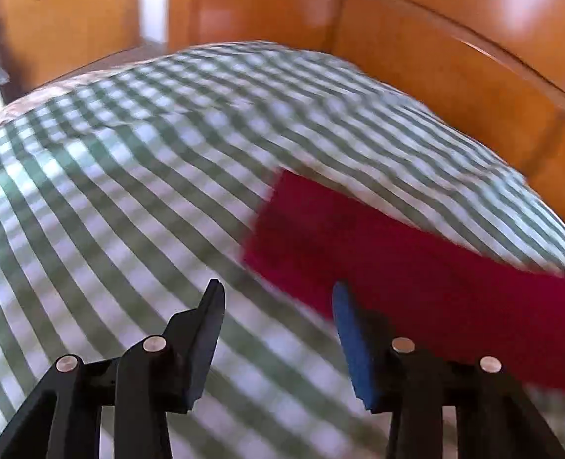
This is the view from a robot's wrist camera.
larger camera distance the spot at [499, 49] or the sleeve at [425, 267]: the spot at [499, 49]
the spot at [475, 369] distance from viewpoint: 65mm
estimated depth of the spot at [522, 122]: 322mm
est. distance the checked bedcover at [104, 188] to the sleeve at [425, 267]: 248mm
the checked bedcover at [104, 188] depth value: 201mm
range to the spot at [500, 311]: 196mm
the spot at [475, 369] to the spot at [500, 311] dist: 181mm
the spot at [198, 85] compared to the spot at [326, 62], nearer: the spot at [198, 85]
